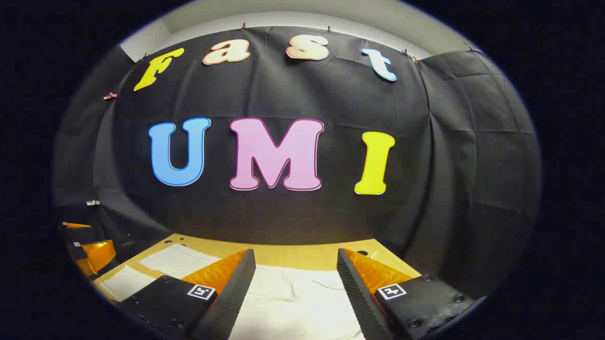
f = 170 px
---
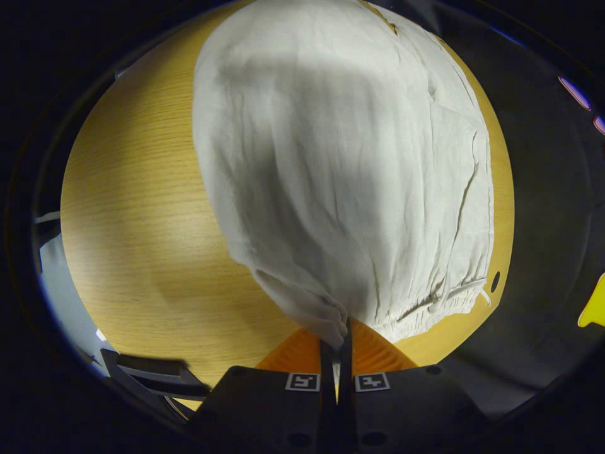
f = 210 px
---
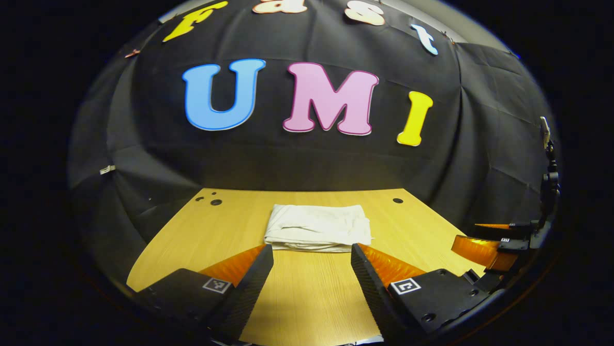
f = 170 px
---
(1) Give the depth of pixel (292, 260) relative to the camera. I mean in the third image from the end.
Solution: 55.7 centimetres
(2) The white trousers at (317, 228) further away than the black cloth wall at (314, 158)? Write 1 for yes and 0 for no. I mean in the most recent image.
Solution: 0
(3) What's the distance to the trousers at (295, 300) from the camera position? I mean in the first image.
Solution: 32.0 centimetres
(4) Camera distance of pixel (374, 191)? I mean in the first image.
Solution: 68.0 centimetres
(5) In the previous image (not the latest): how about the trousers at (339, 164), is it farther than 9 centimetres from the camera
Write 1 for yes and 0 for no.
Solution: 1
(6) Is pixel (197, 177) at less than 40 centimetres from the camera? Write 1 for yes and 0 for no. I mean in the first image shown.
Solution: 0
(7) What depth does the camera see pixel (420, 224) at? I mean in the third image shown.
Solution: 54.3 centimetres
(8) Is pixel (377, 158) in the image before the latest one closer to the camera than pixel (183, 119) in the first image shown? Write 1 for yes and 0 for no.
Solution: 1
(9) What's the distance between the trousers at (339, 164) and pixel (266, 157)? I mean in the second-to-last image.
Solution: 4.7 centimetres
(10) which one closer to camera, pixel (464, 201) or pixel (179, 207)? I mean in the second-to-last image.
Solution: pixel (179, 207)
